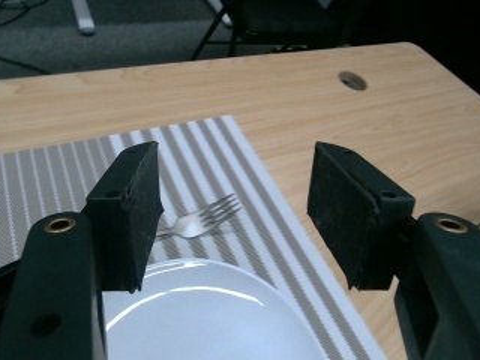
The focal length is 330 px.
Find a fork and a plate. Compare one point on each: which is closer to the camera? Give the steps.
Fork: at (203, 221), depth ≈ 31.1 cm
Plate: at (213, 315), depth ≈ 25.8 cm
Compare the depths: 25.8 < 31.1
Closer: plate
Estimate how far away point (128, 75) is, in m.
0.416
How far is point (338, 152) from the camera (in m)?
0.100
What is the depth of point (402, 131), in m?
0.469
